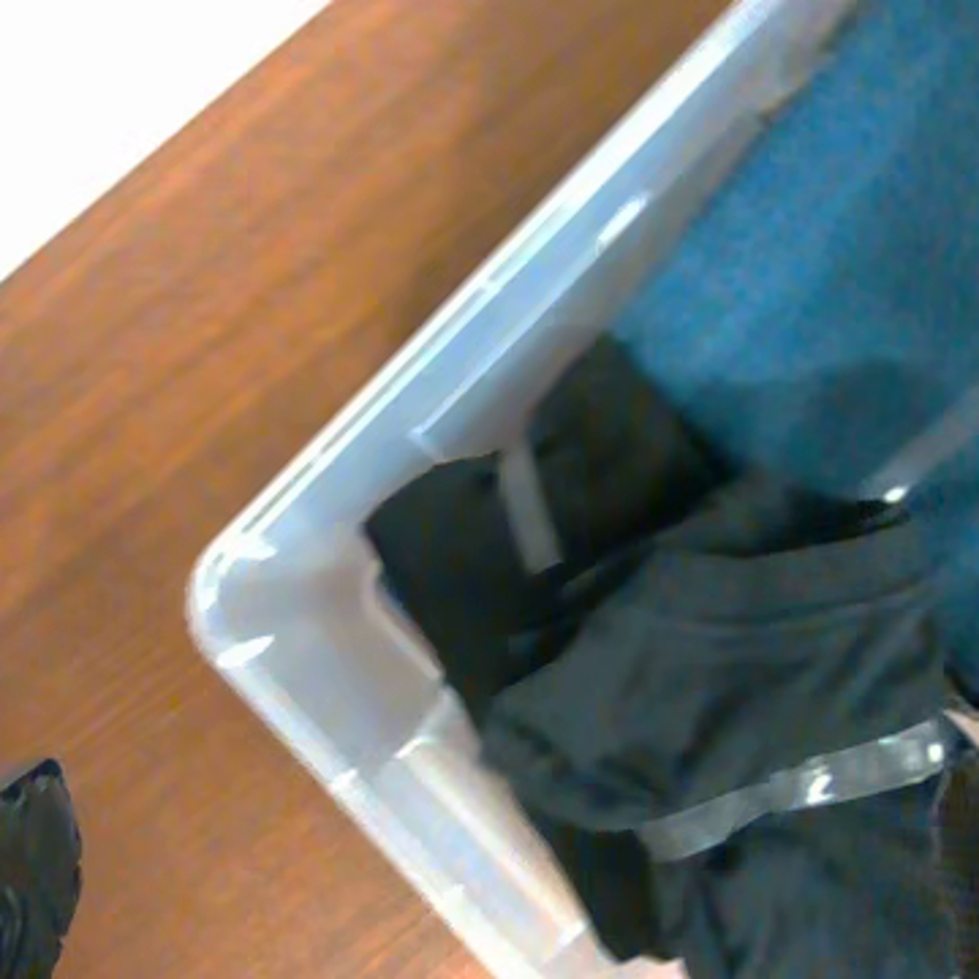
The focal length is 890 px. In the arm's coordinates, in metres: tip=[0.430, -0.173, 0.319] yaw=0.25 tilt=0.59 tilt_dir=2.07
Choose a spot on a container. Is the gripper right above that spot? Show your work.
Container: at (305, 640)
Spot straight below the gripper: (603, 671)
Error right in the picture ≈ -0.119 m
Error up in the picture ≈ 0.004 m
Picture right, in the arm's axes = (cos(yaw), sin(yaw)) = (cos(0.25), sin(0.25)) = (0.969, 0.247)
Picture up, in the arm's axes = (-sin(yaw), cos(yaw)) = (-0.247, 0.969)
Move = error right · picture right + error up · picture up = -0.119 · (0.969, 0.247) + 0.004 · (-0.247, 0.969) = (-0.116, -0.026) m
Target = tip + move = (0.430, -0.173) + (-0.116, -0.026) = (0.314, -0.199) m
Distance to move = √((-0.116)² + (-0.026)²) = 0.119 m
Lined up (within 0.02 m)? 0.119 ≥ 0.02, so no
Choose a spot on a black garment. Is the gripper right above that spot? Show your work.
Black garment: at (626, 471)
Spot straight below the gripper: (603, 671)
Error right in the picture ≈ 0.007 m
Error up in the picture ≈ 0.066 m
Picture right, in the arm's axes = (cos(yaw), sin(yaw)) = (cos(0.25), sin(0.25)) = (0.969, 0.247)
Picture up, in the arm's axes = (-sin(yaw), cos(yaw)) = (-0.247, 0.969)
Move = error right · picture right + error up · picture up = 0.007 · (0.969, 0.247) + 0.066 · (-0.247, 0.969) = (-0.010, 0.066) m
Target = tip + move = (0.430, -0.173) + (-0.010, 0.066) = (0.420, -0.107) m
Distance to move = √((-0.010)² + 0.066²) = 0.067 m
Lined up (within 0.02 m)? 0.067 ≥ 0.02, so no
